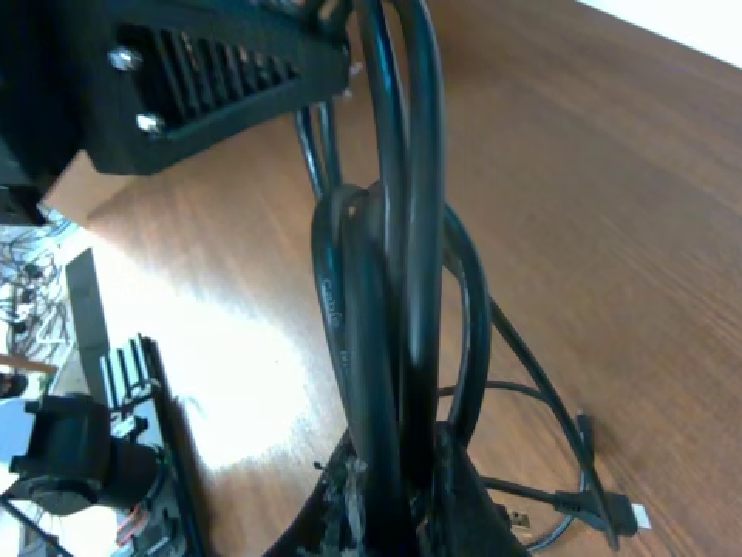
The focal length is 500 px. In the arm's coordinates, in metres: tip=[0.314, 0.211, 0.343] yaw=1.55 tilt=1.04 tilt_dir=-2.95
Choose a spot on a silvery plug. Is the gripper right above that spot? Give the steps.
Silvery plug: pixel (631, 517)
Spot straight below the gripper: (401, 460)
Offset right in the picture: about 0.055 m
Offset up in the picture: about 0.031 m (measured parallel to the ground, though from here the point appears below the landing spot)
Picture right, in the arm's axes = (cos(yaw), sin(yaw)) = (cos(1.55), sin(1.55)) = (0.021, 1.000)
Picture up, in the arm's axes = (-sin(yaw), cos(yaw)) = (-1.000, 0.021)
Move = offset right * picture right + offset up * picture up = 0.055 * (0.021, 1.000) + 0.031 * (-1.000, 0.021) = (-0.030, 0.056) m
Target = tip + move = (0.314, 0.211) + (-0.030, 0.056) = (0.284, 0.267) m
Distance to move = sqrt((-0.030)^2 + 0.056^2) = 0.064 m
Lined up (within 0.02 m)? 0.064 >= 0.02, so no
